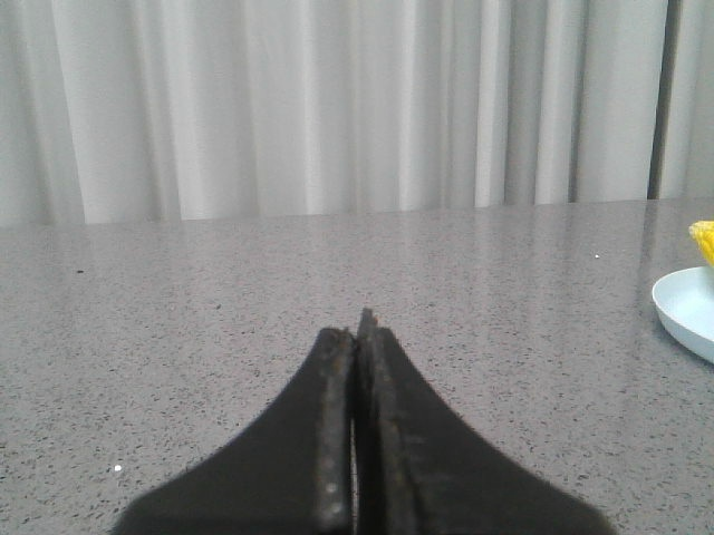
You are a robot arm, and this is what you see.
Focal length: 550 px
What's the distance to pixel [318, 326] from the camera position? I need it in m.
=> 0.410 m
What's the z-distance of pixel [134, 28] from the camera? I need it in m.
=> 0.708 m
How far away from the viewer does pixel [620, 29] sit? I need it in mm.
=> 724 mm
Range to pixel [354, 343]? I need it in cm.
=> 12.0 cm
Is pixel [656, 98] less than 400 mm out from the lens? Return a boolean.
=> false
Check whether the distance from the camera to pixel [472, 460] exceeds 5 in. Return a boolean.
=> false
